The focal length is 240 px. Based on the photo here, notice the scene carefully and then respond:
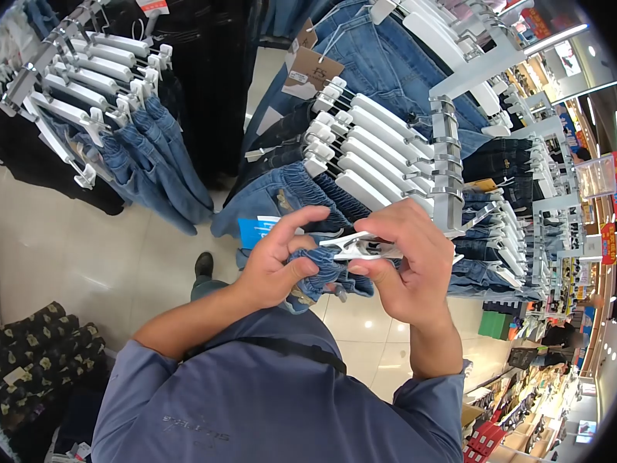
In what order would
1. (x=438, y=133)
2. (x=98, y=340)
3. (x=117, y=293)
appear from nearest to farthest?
(x=438, y=133) → (x=98, y=340) → (x=117, y=293)

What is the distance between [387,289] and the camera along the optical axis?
18.3cm

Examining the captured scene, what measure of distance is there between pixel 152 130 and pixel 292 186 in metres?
0.24

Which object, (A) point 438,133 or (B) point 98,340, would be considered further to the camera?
(B) point 98,340

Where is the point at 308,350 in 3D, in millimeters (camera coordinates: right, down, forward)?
(4, 186, 338)

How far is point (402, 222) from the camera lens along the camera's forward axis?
16.7 centimetres

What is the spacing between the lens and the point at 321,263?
21.8cm

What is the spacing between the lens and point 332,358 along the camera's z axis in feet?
1.17

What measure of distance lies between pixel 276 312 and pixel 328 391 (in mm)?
180

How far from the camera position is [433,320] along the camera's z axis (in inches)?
7.28

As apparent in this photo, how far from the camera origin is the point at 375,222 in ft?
0.59

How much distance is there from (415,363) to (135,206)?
1367 mm

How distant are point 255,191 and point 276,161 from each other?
8.9 centimetres

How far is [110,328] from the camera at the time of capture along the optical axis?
102.1cm

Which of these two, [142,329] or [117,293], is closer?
[142,329]

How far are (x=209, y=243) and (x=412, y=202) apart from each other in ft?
4.01

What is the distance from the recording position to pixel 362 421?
0.20m

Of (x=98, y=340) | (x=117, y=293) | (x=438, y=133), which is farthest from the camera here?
(x=117, y=293)

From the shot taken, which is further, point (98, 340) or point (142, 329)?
point (98, 340)

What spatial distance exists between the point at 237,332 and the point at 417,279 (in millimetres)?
289

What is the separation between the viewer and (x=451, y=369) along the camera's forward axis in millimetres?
257

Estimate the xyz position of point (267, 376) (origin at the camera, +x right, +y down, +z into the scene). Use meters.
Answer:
(-0.047, 0.177, 0.246)

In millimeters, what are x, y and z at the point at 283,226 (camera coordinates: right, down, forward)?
(-26, -5, 239)
